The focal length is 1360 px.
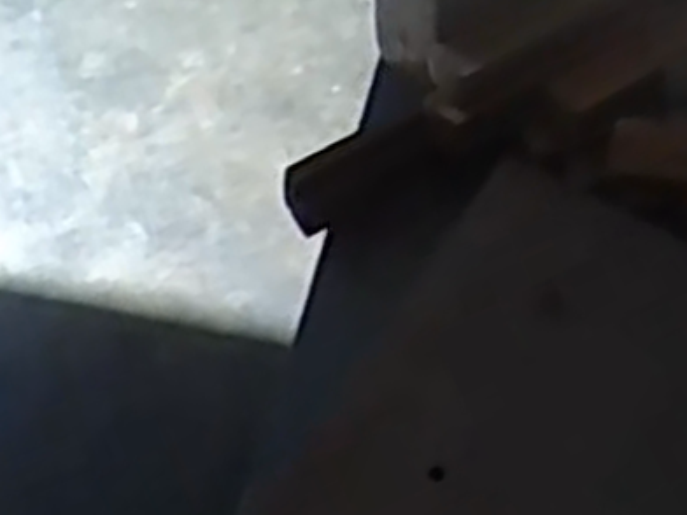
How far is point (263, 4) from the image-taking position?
3.982ft

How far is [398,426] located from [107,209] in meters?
0.736

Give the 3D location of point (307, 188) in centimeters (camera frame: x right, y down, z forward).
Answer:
(-1.1, -2.2, 43.8)

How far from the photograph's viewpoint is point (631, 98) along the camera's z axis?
43.9 cm

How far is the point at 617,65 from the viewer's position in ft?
1.443

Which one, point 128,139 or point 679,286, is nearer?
point 679,286

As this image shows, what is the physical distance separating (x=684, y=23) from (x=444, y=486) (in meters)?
0.184

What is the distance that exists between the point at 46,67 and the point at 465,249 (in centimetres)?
82.3

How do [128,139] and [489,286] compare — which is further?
[128,139]

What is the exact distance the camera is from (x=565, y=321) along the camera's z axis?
397 mm

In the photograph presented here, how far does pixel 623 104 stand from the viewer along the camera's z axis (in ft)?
1.437

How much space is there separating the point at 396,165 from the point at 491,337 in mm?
68

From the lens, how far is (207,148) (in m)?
1.123

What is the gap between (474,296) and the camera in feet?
1.323

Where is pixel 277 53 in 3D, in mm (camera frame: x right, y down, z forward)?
(-54, -173, 1186)

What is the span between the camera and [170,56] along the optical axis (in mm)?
1171

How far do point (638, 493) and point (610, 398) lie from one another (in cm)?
2.9

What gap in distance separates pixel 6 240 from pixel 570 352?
2.490 feet

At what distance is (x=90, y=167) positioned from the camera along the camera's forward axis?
1.107 metres

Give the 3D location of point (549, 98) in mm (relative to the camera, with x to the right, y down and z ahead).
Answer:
(66, -50, 435)
